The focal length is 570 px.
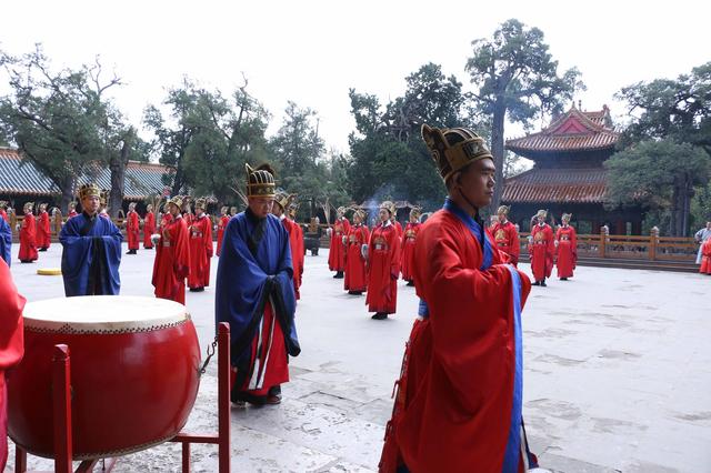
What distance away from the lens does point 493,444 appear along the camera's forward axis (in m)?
2.24

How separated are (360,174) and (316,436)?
81.3ft

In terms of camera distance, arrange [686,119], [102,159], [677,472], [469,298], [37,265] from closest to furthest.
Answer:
[469,298], [677,472], [37,265], [686,119], [102,159]

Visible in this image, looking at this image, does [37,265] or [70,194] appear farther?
[70,194]

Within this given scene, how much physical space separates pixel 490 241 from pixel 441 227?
0.33m

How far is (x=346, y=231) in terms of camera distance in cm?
1398

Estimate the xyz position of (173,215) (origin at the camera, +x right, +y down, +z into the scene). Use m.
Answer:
(-2.87, -0.32, 9.02)

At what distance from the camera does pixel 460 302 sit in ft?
7.27

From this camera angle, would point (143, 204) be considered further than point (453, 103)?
Yes

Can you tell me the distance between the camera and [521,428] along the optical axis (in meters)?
2.41

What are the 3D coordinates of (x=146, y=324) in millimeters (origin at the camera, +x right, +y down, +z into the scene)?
(-902, 380, 2455)

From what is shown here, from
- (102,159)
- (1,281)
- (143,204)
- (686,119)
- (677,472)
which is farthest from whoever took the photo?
(143,204)

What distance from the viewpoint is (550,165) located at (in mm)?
29547

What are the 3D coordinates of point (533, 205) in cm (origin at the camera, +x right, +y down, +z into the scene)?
(874, -150, 2795)

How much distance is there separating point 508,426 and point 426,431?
0.32m

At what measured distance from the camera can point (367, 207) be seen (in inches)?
1093

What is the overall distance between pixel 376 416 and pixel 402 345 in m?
2.56

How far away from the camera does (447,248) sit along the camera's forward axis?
2.29m

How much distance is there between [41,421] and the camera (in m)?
2.32

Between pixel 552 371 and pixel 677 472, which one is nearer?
pixel 677 472

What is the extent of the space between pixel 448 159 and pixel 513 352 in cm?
89

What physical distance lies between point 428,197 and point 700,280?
41.8ft

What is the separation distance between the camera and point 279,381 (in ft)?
14.1
